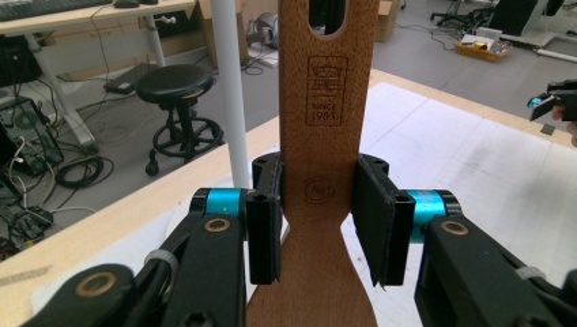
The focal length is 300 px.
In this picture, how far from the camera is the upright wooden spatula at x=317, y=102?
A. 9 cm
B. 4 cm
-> A
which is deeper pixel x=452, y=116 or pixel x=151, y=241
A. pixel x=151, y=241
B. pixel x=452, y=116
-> B
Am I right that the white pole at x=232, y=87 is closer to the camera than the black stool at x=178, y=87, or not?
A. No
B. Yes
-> B
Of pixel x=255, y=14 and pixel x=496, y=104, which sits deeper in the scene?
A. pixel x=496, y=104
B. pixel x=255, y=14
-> B
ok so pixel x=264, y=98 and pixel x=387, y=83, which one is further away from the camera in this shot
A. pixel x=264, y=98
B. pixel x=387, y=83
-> A
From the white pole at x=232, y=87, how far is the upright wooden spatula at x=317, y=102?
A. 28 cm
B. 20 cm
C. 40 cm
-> B
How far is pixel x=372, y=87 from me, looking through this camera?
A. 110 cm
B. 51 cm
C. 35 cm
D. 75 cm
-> D
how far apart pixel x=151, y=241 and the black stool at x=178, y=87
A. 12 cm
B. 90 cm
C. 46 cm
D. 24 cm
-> B
